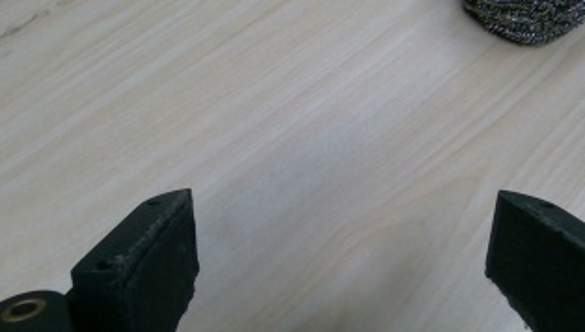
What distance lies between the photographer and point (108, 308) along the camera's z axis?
0.065 metres

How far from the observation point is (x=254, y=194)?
157mm

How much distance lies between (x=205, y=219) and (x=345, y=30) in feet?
0.353

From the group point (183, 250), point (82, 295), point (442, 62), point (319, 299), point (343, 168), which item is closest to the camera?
point (82, 295)

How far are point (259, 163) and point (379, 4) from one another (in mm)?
101

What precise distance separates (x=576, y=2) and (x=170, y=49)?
0.565 ft

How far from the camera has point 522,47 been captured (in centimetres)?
18.3

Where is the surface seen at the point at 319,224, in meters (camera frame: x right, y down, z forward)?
(0.010, 0.022, 0.151)

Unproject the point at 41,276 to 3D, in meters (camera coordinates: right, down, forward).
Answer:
(-0.091, 0.040, 0.147)

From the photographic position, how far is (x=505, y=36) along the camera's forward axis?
18.5 cm

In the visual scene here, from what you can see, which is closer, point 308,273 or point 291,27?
point 308,273

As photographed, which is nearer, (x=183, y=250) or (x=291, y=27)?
(x=183, y=250)

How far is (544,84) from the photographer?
173 mm

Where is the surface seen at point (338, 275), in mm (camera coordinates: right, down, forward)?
(16, 39, 142)

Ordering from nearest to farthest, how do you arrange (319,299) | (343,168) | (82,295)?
(82,295) → (319,299) → (343,168)

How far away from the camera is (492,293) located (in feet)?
0.448

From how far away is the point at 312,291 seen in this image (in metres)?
0.140

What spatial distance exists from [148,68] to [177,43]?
0.059 ft

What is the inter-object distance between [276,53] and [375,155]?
67 millimetres

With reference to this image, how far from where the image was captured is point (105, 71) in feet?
0.611

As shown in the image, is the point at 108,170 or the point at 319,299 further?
the point at 108,170

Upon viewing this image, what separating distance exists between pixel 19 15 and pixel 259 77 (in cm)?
12.5

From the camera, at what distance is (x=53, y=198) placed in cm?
16.1
